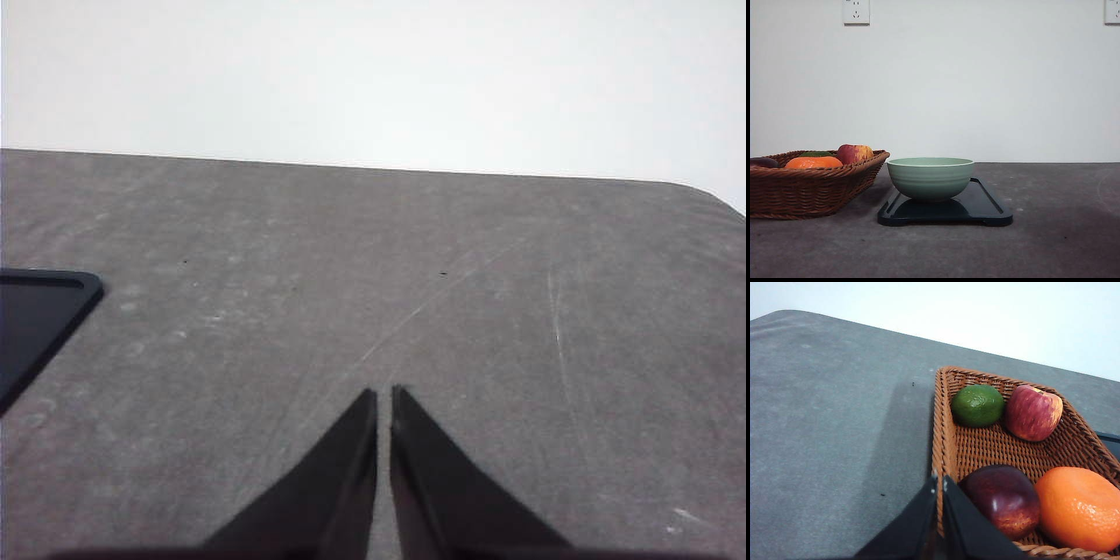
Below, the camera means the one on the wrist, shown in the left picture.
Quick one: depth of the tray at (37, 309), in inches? 14.9 in
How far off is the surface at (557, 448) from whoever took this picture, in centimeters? 29.6 cm
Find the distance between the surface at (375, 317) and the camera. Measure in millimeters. 400 mm
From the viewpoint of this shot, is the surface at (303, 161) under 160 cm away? Yes
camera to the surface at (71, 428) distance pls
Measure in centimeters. 28.8 cm
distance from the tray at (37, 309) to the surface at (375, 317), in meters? 0.243 m
